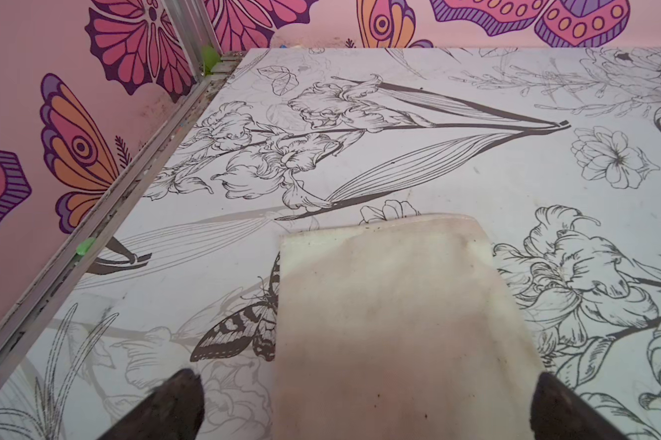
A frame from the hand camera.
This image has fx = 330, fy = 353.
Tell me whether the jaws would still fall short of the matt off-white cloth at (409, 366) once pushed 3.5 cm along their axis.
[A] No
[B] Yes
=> B
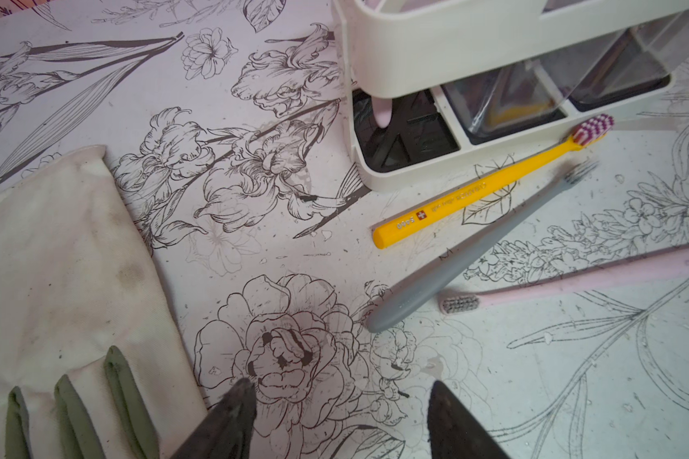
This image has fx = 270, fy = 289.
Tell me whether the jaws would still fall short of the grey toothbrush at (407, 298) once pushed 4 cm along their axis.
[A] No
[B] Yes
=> B
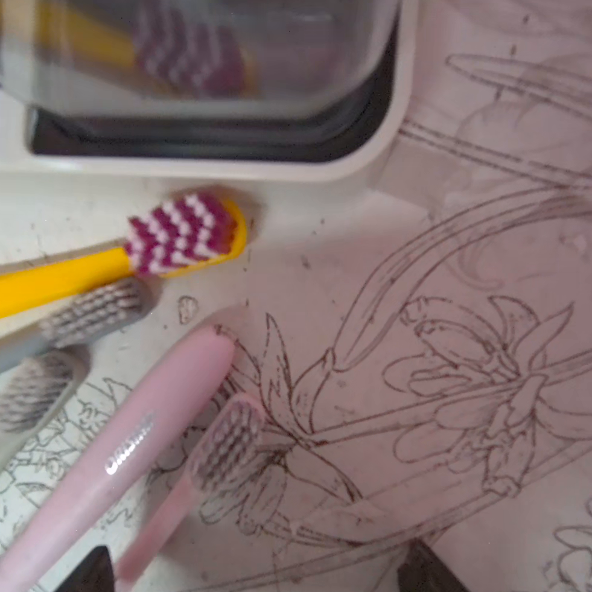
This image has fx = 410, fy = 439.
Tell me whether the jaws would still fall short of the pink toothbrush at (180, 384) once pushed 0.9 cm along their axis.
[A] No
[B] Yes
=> B
